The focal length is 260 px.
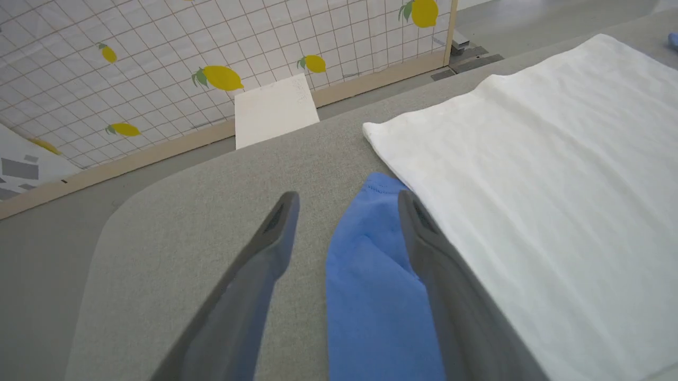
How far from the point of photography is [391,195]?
0.779ft

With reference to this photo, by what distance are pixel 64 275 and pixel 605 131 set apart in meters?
1.244

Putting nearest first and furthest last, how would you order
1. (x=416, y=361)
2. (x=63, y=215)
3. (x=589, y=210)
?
(x=416, y=361), (x=589, y=210), (x=63, y=215)

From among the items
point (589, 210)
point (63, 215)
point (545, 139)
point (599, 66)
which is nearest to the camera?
point (589, 210)

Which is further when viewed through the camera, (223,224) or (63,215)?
(63,215)

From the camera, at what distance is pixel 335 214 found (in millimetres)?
246

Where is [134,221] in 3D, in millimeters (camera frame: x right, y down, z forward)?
(-254, 52, 319)

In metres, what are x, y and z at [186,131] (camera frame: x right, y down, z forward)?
(-0.482, -0.160, 0.827)

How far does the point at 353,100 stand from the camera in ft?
2.893

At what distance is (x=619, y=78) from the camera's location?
0.267 metres

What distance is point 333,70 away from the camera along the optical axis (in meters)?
0.785

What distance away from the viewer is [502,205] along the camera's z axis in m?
0.215

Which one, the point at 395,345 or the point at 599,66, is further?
the point at 599,66

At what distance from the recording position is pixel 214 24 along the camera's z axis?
60.9 cm

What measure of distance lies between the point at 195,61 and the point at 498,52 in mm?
959

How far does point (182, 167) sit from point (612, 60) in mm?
1025

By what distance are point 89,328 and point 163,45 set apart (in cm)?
62.6

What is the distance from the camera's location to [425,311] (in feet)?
0.580

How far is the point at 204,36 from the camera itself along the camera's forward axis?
2.047ft

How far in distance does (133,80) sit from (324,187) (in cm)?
70.0

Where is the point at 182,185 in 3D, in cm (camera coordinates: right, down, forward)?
(-19.8, 0.6, 33.1)

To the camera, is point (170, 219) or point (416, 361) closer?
point (416, 361)

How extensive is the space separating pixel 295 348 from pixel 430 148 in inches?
8.54
